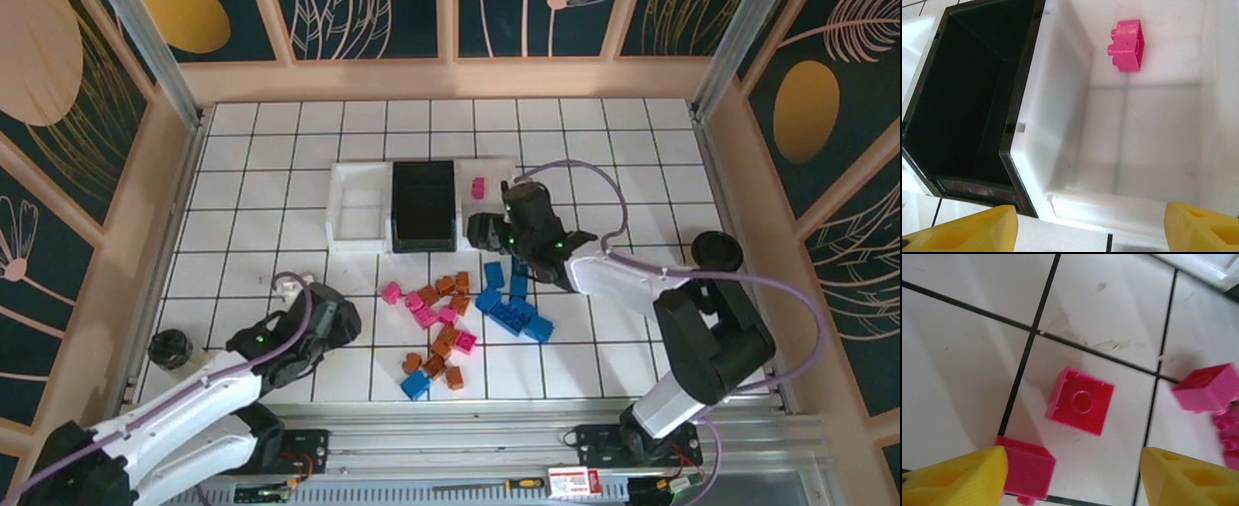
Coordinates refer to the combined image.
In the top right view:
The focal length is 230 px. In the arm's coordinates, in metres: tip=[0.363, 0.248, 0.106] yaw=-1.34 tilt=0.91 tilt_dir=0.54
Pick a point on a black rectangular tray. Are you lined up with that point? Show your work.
Black rectangular tray: pixel (970, 96)
Where the gripper would land if lowered straight down: (1120, 218)
Offset right in the image ≈ -0.152 m
Offset up in the image ≈ 0.123 m
Image right, in the arm's axes = (cos(yaw), sin(yaw)) = (cos(-1.34), sin(-1.34)) = (0.229, -0.973)
Image up, in the arm's axes = (-sin(yaw), cos(yaw)) = (0.973, 0.229)
Move = offset right × image right + offset up × image up = -0.152 × (0.229, -0.973) + 0.123 × (0.973, 0.229) = (0.085, 0.176) m
New position = tip + move = (0.363, 0.248) + (0.085, 0.176) = (0.448, 0.424) m
Distance to move = √(0.085² + 0.176²) = 0.195 m
Lined up (within 0.02 m)? 0.195 ≥ 0.02, so no
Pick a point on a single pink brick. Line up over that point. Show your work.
Single pink brick: pixel (1128, 46)
Where the gripper would land if lowered straight down: (1120, 218)
Offset right in the image ≈ 0.015 m
Offset up in the image ≈ 0.130 m
Image right, in the arm's axes = (cos(yaw), sin(yaw)) = (cos(-1.34), sin(-1.34)) = (0.229, -0.973)
Image up, in the arm's axes = (-sin(yaw), cos(yaw)) = (0.973, 0.229)
Move = offset right × image right + offset up × image up = 0.015 × (0.229, -0.973) + 0.130 × (0.973, 0.229) = (0.130, 0.015) m
New position = tip + move = (0.363, 0.248) + (0.130, 0.015) = (0.493, 0.263) m
Distance to move = √(0.130² + 0.015²) = 0.131 m
Lined up to begin with (within 0.02 m)? 0.131 ≥ 0.02, so no
